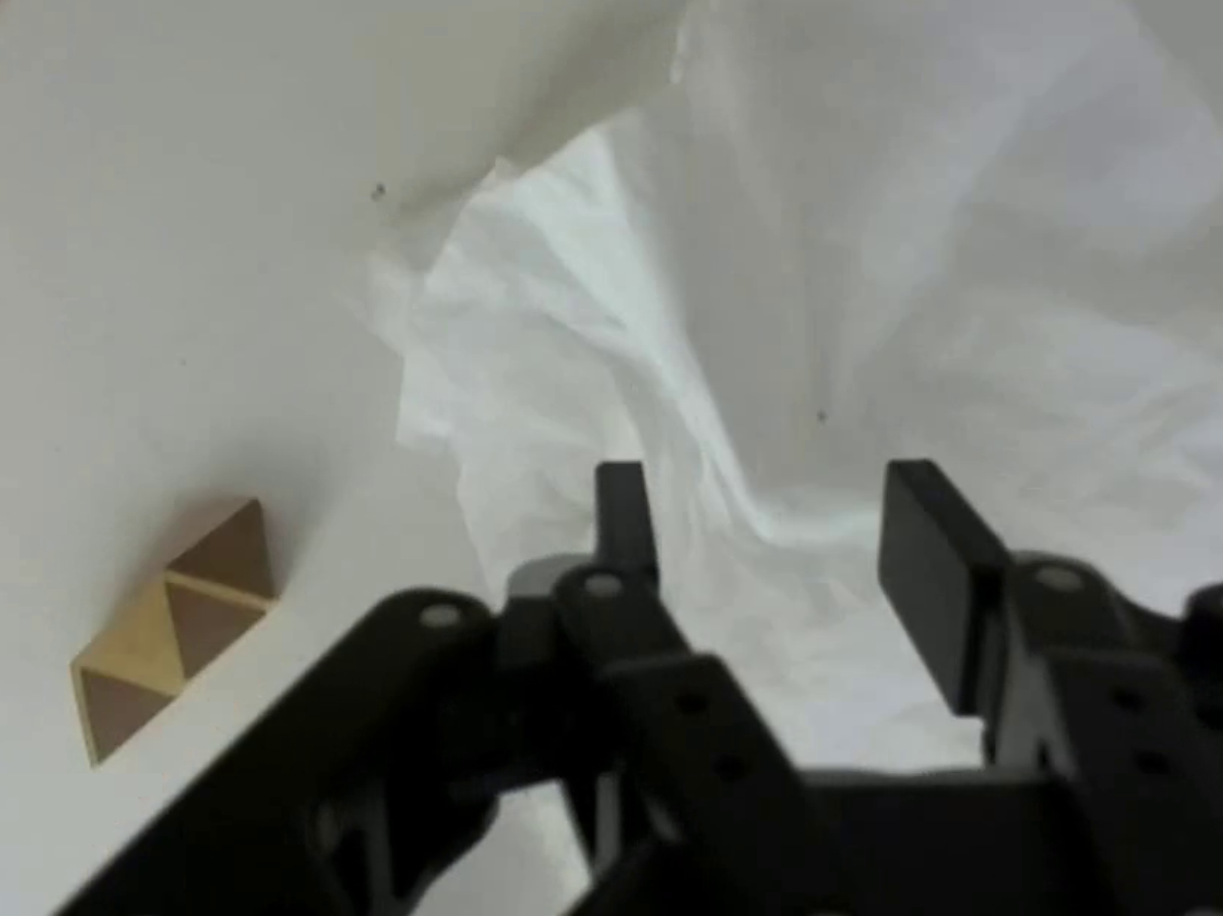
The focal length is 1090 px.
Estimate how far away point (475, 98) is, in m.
0.207
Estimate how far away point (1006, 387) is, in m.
0.193
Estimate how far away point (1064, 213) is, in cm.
18.6
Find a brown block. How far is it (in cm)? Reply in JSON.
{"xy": [192, 608], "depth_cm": 22.5}
